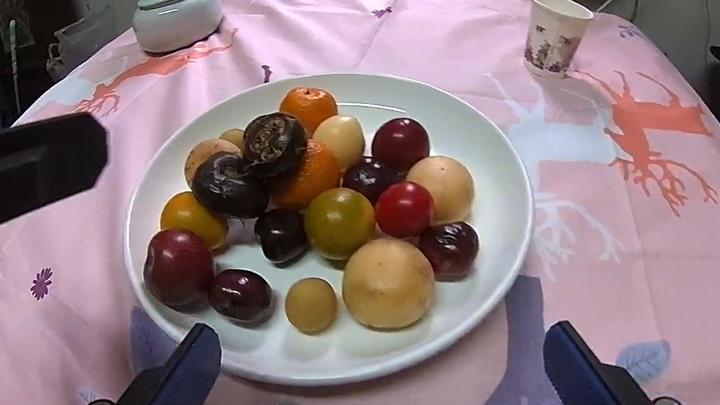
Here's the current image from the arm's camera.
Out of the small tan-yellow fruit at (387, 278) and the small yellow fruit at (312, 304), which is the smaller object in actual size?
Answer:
The small yellow fruit.
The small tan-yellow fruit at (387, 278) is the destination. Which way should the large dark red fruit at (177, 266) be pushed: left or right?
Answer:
Right.
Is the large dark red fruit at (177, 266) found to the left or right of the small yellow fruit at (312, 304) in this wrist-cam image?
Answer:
Left.
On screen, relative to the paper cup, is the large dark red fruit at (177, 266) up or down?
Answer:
Down.
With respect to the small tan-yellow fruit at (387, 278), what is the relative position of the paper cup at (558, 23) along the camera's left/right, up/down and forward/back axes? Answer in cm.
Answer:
Right by 17.4 cm, up by 22.3 cm, forward by 15.7 cm.
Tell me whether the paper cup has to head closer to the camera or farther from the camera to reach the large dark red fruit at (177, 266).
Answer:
Closer.
